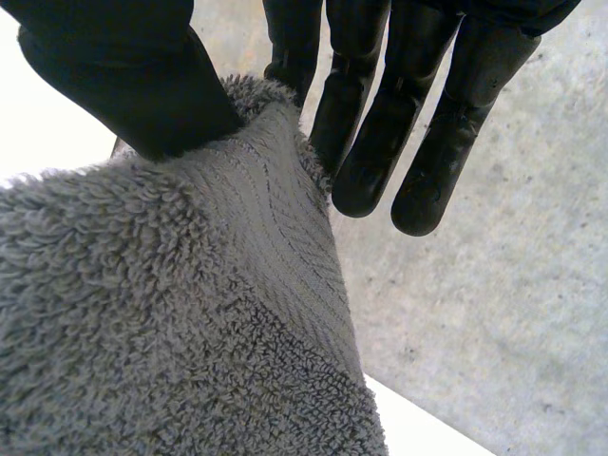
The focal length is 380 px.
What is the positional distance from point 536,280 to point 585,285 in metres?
0.060

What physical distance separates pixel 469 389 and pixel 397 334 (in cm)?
13.5

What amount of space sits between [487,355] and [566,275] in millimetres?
165

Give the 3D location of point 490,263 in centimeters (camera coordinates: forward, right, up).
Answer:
(57.5, 29.3, -6.0)

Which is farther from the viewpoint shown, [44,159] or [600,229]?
[44,159]

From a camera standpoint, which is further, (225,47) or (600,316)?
(225,47)

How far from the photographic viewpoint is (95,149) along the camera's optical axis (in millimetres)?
839

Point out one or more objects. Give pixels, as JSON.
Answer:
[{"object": "towel", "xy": [172, 314]}]

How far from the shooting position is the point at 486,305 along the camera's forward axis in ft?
1.895

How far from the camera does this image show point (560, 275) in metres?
0.538

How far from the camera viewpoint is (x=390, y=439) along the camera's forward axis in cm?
53.5

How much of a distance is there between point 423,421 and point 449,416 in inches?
1.84

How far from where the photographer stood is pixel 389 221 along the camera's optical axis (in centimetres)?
63.8

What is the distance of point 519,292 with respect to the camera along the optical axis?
560 millimetres

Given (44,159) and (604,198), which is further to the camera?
(44,159)

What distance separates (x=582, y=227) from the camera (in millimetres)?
526

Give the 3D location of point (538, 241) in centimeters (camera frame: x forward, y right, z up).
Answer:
(54.9, 35.1, -2.5)

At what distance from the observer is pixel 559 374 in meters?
0.541
